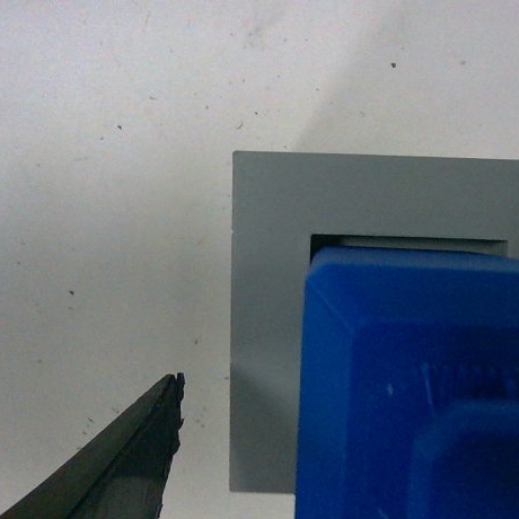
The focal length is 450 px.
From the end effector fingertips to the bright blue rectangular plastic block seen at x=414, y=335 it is 0.046 m.
